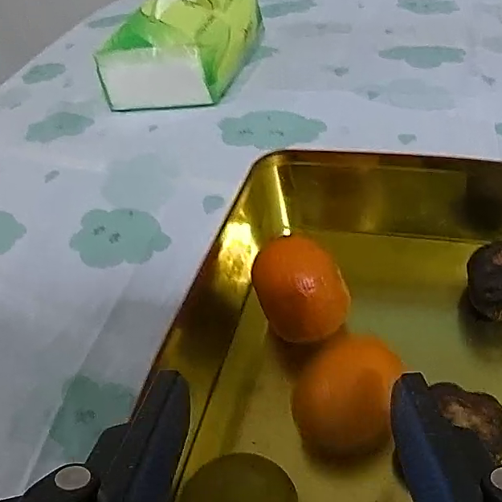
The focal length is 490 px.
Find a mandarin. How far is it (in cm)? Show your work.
Pixel: (300, 287)
Edge pixels: (260, 305), (340, 272)
Span in pixels = sqrt((340 - 260)^2 + (305 - 272)^2) = 87 px
Physical span: about 3.2 cm
Depth = focal length * physical span / span in pixels = 490 * 3.2 / 87 = 18.0 cm
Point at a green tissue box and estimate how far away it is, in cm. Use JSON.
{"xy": [185, 59], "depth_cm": 32.2}
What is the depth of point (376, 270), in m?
0.22
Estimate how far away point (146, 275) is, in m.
0.24
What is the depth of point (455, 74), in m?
0.34
